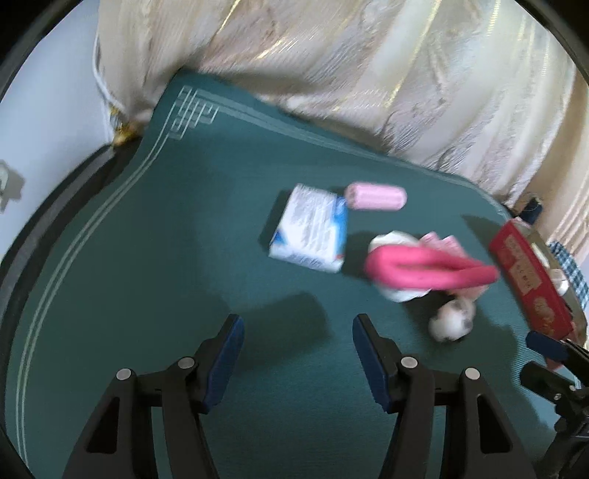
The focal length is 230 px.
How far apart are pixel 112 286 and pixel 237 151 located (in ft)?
0.785

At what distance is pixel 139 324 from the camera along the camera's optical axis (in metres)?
0.120

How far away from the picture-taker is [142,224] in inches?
6.92

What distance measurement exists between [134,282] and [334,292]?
0.153 m

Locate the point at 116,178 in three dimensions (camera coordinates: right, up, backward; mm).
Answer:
(-242, 106, -216)

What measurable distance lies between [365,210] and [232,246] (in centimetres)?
15.2

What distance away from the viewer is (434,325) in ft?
0.469

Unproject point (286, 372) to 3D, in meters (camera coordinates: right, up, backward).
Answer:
(-0.006, -0.067, -0.122)

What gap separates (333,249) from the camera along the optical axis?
175mm

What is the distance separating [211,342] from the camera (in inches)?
3.43

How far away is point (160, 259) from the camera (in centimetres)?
15.7

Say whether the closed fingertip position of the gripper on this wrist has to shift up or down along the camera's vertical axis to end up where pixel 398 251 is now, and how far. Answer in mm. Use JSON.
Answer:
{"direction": "up", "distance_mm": 40}

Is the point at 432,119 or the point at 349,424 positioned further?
the point at 432,119

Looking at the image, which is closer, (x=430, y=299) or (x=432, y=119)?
(x=430, y=299)

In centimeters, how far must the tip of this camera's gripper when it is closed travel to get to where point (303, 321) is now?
1.8

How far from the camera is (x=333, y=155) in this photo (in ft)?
1.101

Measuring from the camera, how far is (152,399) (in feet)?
0.190

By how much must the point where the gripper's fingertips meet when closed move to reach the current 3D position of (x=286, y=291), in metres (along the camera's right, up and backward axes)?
(-0.008, 0.012, -0.029)

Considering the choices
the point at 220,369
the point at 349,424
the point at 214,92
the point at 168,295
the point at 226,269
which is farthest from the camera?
the point at 214,92

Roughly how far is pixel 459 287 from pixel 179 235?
233 mm

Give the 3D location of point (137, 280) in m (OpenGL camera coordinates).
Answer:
(-0.122, -0.017, -0.140)

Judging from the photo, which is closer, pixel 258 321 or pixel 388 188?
pixel 258 321

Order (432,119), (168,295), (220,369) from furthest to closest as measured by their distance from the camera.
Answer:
(432,119) → (168,295) → (220,369)

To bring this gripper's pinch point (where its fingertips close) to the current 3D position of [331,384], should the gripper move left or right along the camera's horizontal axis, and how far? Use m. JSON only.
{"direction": "right", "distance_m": 0.021}

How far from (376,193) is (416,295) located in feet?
0.412

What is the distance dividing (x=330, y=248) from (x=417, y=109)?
1.045 ft

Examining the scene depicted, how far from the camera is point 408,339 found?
0.148 meters
